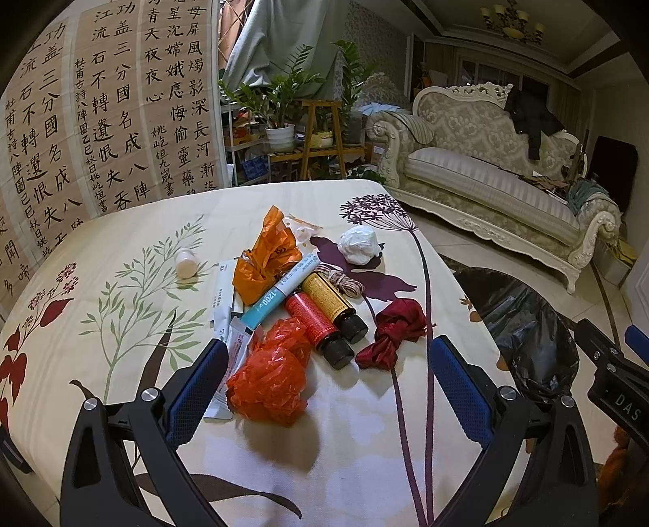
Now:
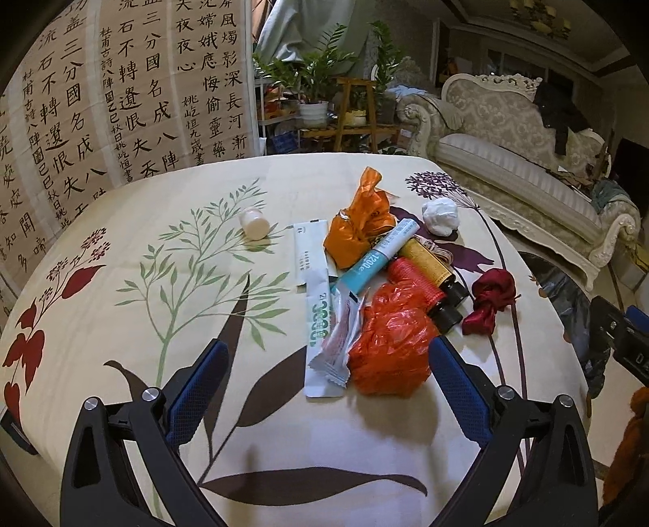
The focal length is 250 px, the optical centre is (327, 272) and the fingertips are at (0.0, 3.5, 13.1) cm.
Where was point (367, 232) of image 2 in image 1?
[274, 268]
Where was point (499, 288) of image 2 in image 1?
[405, 319]
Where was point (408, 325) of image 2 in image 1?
[268, 363]
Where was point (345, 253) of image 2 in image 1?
[248, 291]
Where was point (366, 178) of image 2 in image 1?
[270, 218]
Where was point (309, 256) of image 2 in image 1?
[221, 294]
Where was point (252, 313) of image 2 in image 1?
[173, 344]
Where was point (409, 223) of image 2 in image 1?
[310, 258]
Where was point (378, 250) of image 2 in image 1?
[277, 287]
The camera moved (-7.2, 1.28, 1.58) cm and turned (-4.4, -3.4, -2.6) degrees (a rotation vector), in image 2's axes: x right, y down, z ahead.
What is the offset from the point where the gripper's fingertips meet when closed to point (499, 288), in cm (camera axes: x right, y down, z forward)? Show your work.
Match in image 1: (405, 319)
Lens distortion: too large to triangulate
Depth ≈ 17.0 cm
Right of the camera ≈ 14.2 cm
Down from the camera ≈ 1.3 cm
Offset = (right, down, depth) − fingertips = (14.2, 1.3, 17.0) − (0.0, 3.5, 13.1) = (14.2, -2.2, 3.9) cm
Between the fingers? no
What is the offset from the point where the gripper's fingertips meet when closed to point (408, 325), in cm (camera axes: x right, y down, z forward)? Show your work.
Match in image 1: (268, 363)
Lens distortion: small
With the camera's turn undone = (268, 363) rotated by (4.4, 3.4, 2.6) degrees = (281, 339)
Disparity in x = 281 − 408 = -127 px
Pixels from centre = 281 − 327 = -46 px
Depth = (focal length × move right − pixels from centre × move ahead) ÷ disparity = (250 × (-7.2) − (-46) × 1.58) ÷ (-127) = (-1800 − (-72.68)) ÷ (-127) = -1727.32 ÷ (-127) = 13.6 cm
Right of the camera ≈ 4.6 cm
Down from the camera ≈ 3.1 cm
Offset = (right, down, depth) − fingertips = (4.6, 3.1, 13.6) − (0.0, 3.5, 13.1) = (4.6, -0.4, 0.5) cm
Between the fingers? maybe
